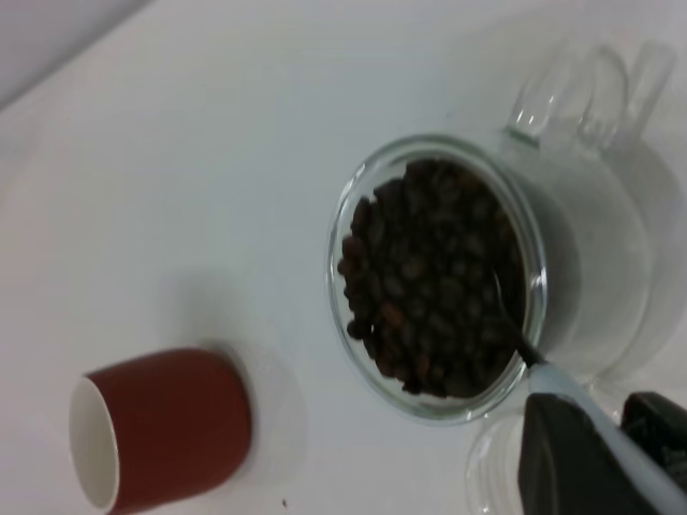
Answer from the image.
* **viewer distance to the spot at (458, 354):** 19.7 cm
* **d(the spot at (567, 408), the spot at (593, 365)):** 14.0 cm
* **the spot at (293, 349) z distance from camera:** 37.6 cm
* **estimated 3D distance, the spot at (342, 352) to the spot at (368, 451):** 5.2 cm
